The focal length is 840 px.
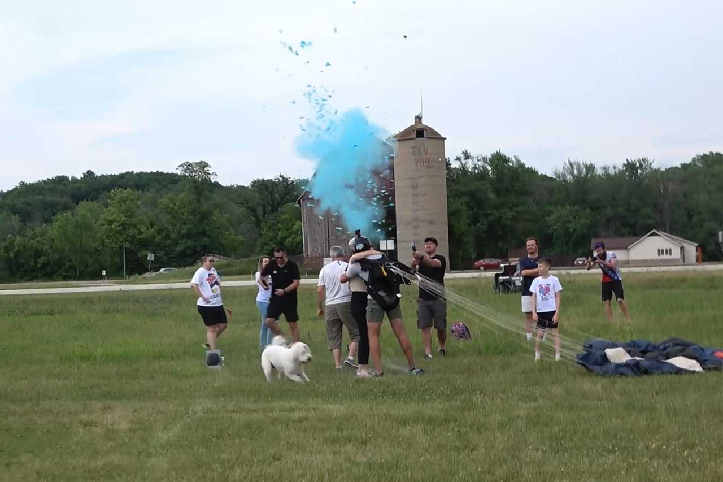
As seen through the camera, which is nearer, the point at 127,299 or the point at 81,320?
the point at 81,320

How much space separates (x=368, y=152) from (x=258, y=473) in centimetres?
1831

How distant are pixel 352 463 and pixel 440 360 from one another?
651cm

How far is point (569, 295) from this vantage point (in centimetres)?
2448

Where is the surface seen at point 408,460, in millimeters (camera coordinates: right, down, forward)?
(373, 1734, 6652)

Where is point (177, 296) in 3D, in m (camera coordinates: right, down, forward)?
(-7.29, 2.22, 33.31)

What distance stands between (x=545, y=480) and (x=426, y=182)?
35.9 metres

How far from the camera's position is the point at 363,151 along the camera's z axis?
2398 cm

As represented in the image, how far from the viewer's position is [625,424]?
7.62 meters

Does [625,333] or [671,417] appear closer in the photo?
[671,417]

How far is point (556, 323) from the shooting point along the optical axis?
1262 centimetres

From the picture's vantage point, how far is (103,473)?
6715mm

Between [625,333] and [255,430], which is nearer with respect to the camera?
[255,430]

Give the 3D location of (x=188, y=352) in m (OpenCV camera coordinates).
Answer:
(-3.15, 2.04, 15.30)

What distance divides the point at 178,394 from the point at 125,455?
11.2 ft

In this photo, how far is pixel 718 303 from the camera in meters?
19.9

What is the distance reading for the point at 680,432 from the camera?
23.6ft

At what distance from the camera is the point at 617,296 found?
16875 millimetres

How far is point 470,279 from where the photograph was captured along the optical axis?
37781mm

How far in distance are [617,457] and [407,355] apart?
525cm

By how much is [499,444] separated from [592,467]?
3.17 feet

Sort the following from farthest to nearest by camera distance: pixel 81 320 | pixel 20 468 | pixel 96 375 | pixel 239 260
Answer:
1. pixel 239 260
2. pixel 81 320
3. pixel 96 375
4. pixel 20 468

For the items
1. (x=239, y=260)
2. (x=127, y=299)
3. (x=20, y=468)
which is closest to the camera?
(x=20, y=468)
